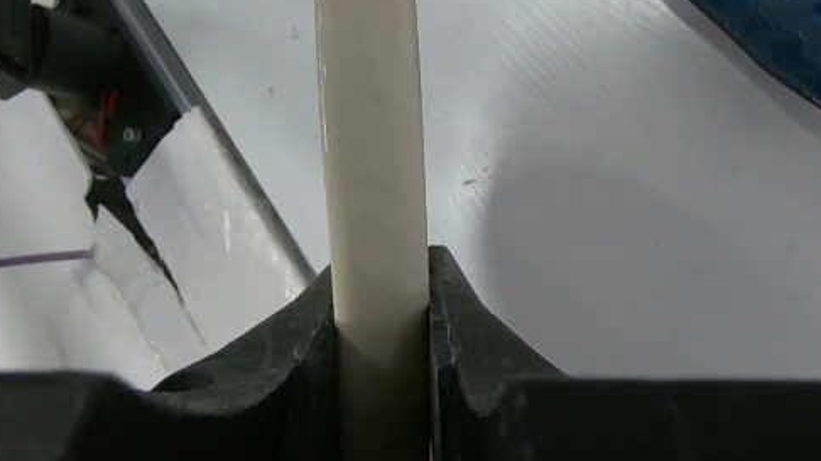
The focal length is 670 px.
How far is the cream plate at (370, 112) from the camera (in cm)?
10.2
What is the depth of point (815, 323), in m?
0.259
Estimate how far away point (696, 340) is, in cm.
28.1
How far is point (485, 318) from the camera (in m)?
0.098
